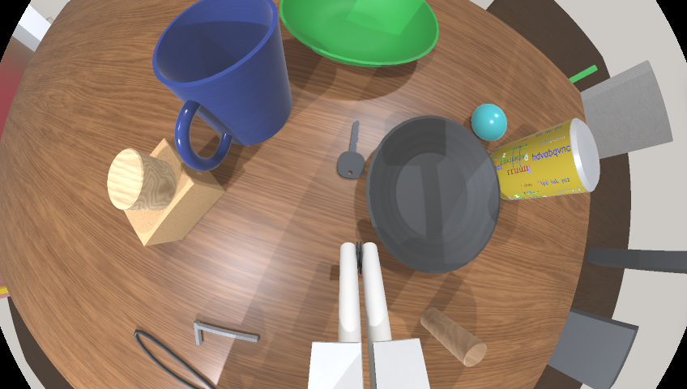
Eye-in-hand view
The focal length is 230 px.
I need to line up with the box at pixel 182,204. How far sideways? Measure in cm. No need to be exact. Left by 13 centimetres.
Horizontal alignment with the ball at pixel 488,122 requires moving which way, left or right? Right.
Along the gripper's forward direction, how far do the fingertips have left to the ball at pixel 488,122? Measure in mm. 86 millimetres.
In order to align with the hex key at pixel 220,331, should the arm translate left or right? Left.
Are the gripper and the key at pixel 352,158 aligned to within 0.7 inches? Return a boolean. False
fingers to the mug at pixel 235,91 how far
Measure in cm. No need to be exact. 13 centimetres.
